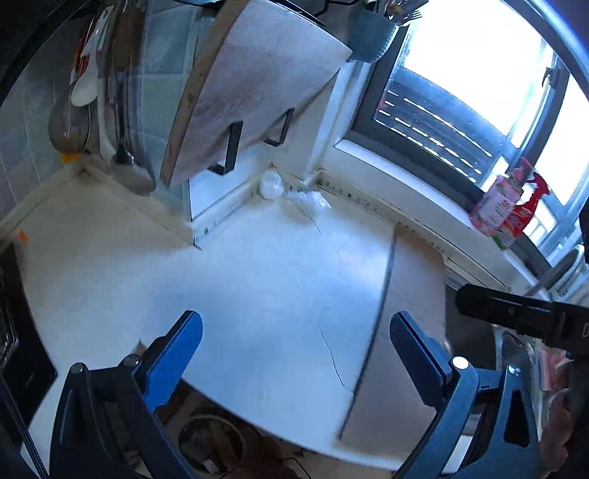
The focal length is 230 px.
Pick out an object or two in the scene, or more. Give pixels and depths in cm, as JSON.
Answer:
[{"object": "corner wad", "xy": [270, 185], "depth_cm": 48.1}, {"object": "outer wad", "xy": [309, 201], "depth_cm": 49.2}]

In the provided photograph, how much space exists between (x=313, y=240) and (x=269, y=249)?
0.101 metres

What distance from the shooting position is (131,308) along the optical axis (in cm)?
27.5

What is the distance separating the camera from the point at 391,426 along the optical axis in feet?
0.837

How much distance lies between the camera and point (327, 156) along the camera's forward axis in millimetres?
563

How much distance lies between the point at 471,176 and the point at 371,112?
1.246 feet

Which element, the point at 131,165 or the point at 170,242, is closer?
the point at 131,165

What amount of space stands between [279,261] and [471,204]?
0.642 meters

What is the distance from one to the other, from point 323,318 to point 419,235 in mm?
409

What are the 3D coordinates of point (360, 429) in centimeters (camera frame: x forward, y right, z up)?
(24.8, 9.9, -26.8)

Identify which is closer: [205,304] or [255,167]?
[205,304]

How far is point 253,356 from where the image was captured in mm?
294

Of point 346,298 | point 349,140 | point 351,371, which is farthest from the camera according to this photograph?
point 349,140

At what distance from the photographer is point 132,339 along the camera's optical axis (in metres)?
0.248

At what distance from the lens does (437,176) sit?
58.2 centimetres

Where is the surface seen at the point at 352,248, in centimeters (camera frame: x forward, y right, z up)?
(48.8, 13.0, 0.3)

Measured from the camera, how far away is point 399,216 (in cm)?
57.4

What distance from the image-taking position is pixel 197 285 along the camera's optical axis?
0.336 meters
